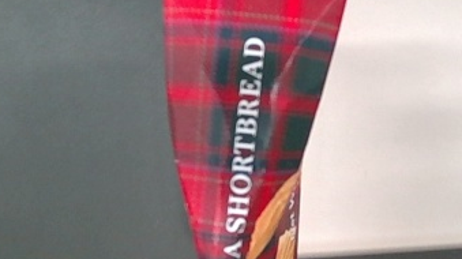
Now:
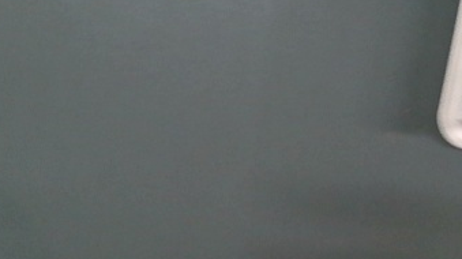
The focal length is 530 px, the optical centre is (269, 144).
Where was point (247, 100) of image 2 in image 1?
out of view
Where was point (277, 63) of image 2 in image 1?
out of view
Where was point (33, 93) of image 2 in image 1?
out of view
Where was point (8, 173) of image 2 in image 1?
out of view
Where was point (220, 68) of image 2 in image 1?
out of view
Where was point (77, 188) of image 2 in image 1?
out of view
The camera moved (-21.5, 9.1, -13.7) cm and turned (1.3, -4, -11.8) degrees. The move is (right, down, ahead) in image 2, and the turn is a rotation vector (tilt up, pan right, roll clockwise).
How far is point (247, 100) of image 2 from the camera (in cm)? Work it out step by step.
Same point in image 1: out of view, so can't triangulate
Depth by eye ≈ 56.1 cm
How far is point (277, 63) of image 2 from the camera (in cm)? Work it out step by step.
Same point in image 1: out of view, so can't triangulate
Depth by eye ≈ 55.2 cm
